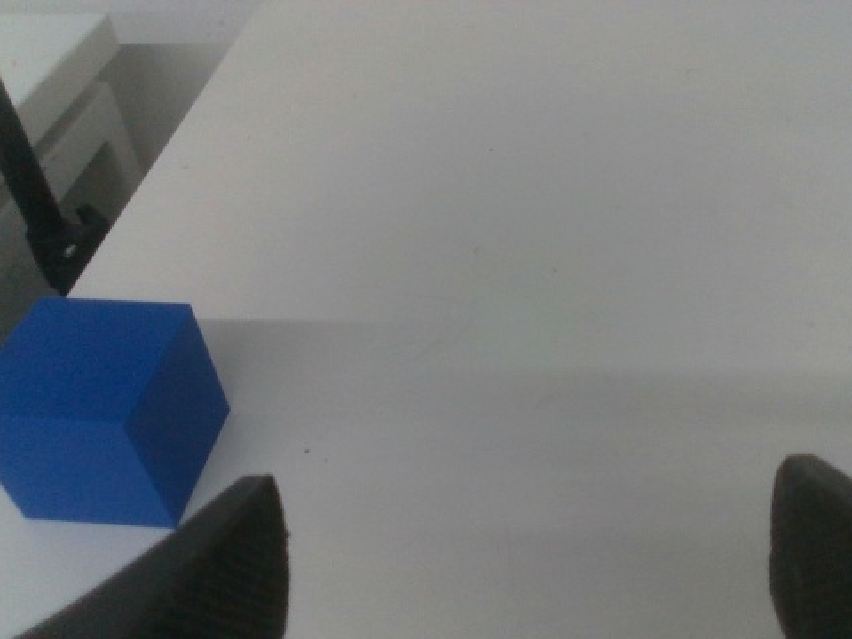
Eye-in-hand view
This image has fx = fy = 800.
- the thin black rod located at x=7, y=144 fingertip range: 39.0 centimeters.
